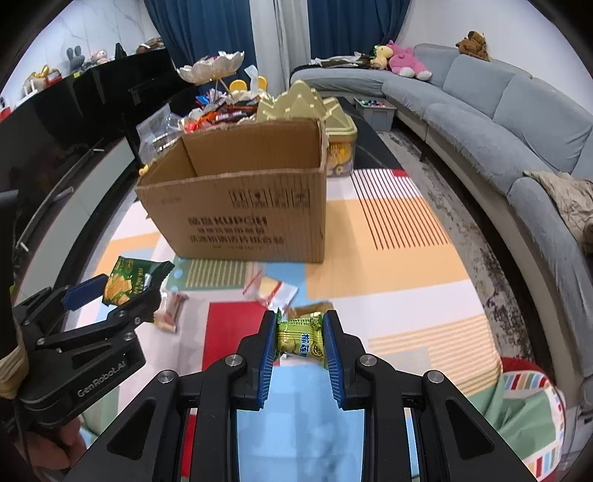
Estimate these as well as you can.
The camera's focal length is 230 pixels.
The z-distance from the camera to the small yellow-green candy seen at column 301, row 339 is 10.9 cm.
The camera is separated from the spot at column 167, row 206 by 23.9 cm.
In the real scene, the gold-lidded tub seen at column 339, row 145 and the spot at column 297, row 207 are separated by 23.1 cm, point to point.
The distance between the lens and the spot at column 330, row 107 is 35.6 cm.
The camera sees the gold-lidded tub seen at column 339, row 145 at a depth of 38.3 cm.
Of the spot at column 238, row 105 and the spot at column 297, row 207, the one farther from the camera is the spot at column 238, row 105.
Looking through the camera, the spot at column 148, row 287 is about 14.4 cm away.
